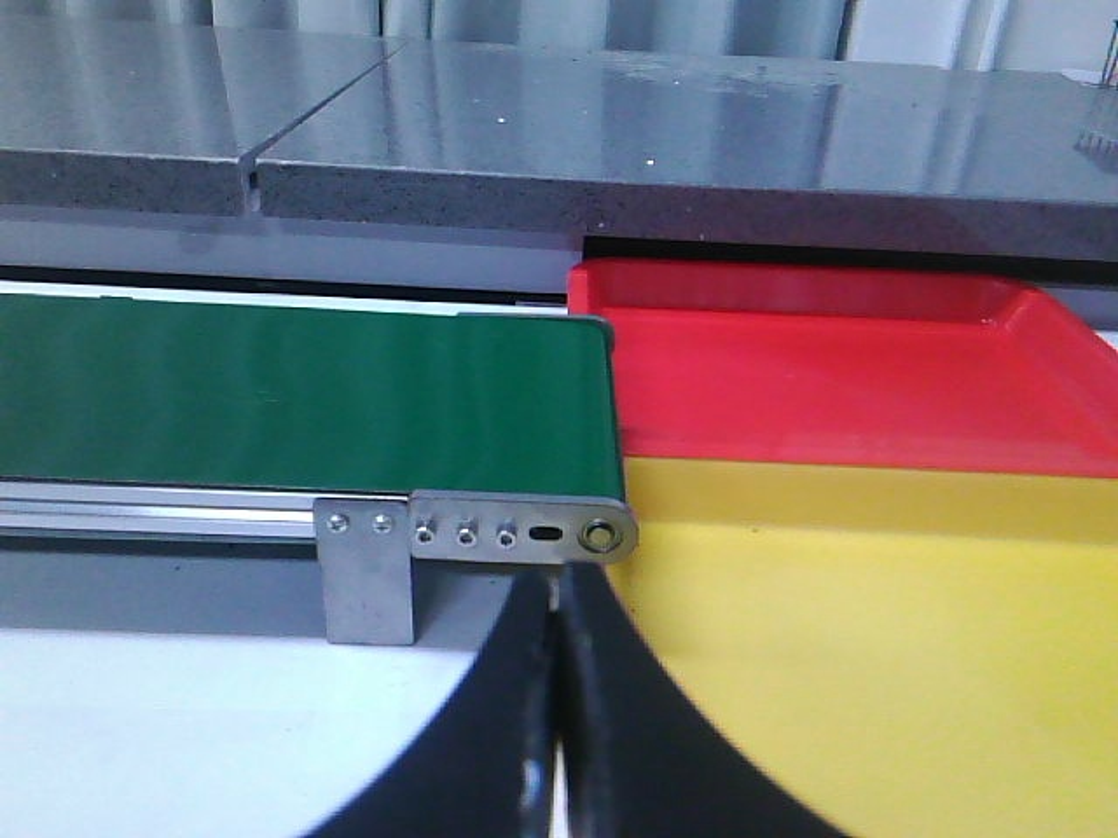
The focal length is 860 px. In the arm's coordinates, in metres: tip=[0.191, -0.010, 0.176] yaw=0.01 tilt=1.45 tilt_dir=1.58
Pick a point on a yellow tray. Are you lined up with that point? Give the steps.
Yellow tray: at (895, 636)
Spot straight below the gripper: below the image
Gap right in the image: about 0.133 m
Gap up in the image: about 0.172 m
Image right, in the arm's axes = (cos(yaw), sin(yaw)) = (cos(0.01), sin(0.01)) = (1.000, 0.010)
Image up, in the arm's axes = (-sin(yaw), cos(yaw)) = (-0.010, 1.000)
Move = gap right * image right + gap up * image up = 0.133 * (1.000, 0.010) + 0.172 * (-0.010, 1.000) = (0.131, 0.173) m
New position = tip + move = (0.191, -0.010) + (0.131, 0.173) = (0.322, 0.163) m
Distance to move = sqrt(0.131^2 + 0.173^2) = 0.217 m
Lined up (within 0.02 m)? 0.217 >= 0.02, so no
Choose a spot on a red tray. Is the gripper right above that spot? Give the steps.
Red tray: at (743, 362)
Spot straight below the gripper: below the image
Gap right in the image: about 0.117 m
Gap up in the image: about 0.407 m
Image right, in the arm's axes = (cos(yaw), sin(yaw)) = (cos(0.01), sin(0.01)) = (1.000, 0.010)
Image up, in the arm's axes = (-sin(yaw), cos(yaw)) = (-0.010, 1.000)
Move = gap right * image right + gap up * image up = 0.117 * (1.000, 0.010) + 0.407 * (-0.010, 1.000) = (0.113, 0.408) m
New position = tip + move = (0.191, -0.010) + (0.113, 0.408) = (0.304, 0.398) m
Distance to move = sqrt(0.113^2 + 0.408^2) = 0.423 m
Lined up (within 0.02 m)? 0.423 >= 0.02, so no
